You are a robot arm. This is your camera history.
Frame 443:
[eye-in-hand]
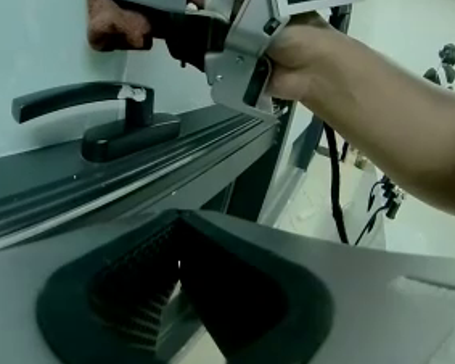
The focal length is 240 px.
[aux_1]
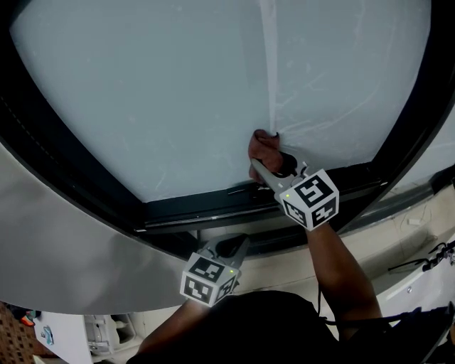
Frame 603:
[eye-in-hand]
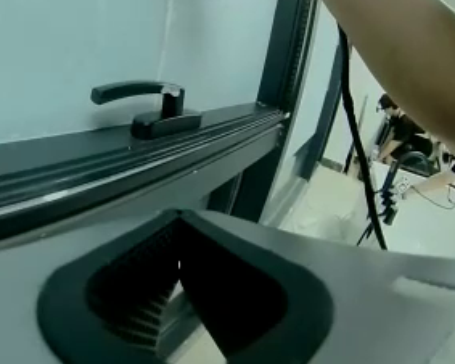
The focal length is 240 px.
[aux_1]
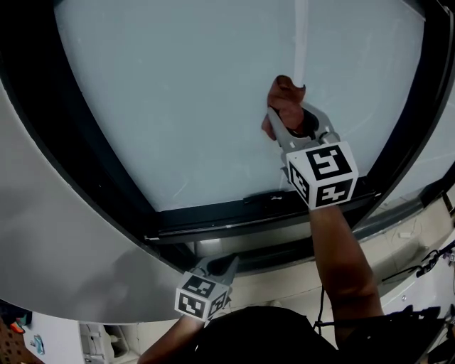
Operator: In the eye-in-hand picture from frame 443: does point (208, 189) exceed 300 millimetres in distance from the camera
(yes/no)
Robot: yes
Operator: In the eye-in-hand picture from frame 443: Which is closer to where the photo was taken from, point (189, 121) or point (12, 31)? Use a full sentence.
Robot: Of point (189, 121) and point (12, 31), the one in front from the camera's view is point (12, 31).
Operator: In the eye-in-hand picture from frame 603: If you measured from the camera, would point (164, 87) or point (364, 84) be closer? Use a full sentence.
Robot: In the comparison between point (164, 87) and point (364, 84), the closer to the camera is point (164, 87).
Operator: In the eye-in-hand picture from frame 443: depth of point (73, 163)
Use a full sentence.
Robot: The photo places point (73, 163) at a depth of 179 millimetres.
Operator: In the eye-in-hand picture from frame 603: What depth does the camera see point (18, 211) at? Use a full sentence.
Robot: Point (18, 211) is at a depth of 140 millimetres.
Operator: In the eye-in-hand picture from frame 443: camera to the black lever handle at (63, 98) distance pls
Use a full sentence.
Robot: The depth of the black lever handle at (63, 98) is 136 millimetres.
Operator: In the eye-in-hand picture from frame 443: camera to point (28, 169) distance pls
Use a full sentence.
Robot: Point (28, 169) has a depth from the camera of 153 millimetres.
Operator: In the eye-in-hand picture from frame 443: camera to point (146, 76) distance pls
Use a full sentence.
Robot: Relative to the camera, point (146, 76) sits at a depth of 249 millimetres.
